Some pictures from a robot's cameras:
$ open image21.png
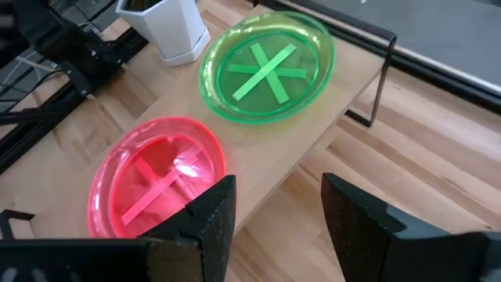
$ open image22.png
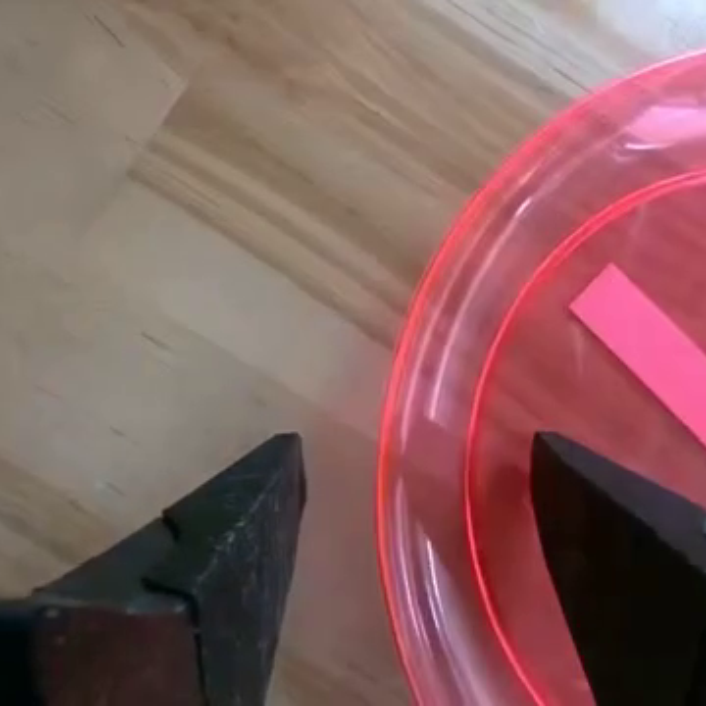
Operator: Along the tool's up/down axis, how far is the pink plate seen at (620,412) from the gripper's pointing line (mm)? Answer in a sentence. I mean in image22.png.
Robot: You need 5 millimetres up.
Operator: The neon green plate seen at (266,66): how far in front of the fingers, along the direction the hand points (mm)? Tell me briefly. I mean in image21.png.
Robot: 220 millimetres along the approach axis.
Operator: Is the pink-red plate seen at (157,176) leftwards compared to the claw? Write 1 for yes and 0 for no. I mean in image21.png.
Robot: 1
